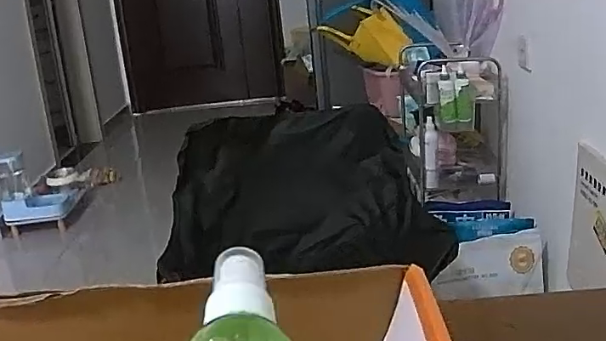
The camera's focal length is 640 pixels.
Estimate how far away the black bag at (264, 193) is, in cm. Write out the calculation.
Actual span ~ 50.7 cm
Endpoints: (174, 195), (414, 191)
Apparent span = sqrt((414 - 174)**2 + (195 - 191)**2) = 240 px
Distance from the camera = focal length * actual span / apparent span = 640 * 50.7 / 240 = 135.2 cm
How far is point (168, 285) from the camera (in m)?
0.336
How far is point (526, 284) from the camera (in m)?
1.447
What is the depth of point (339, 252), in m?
1.349
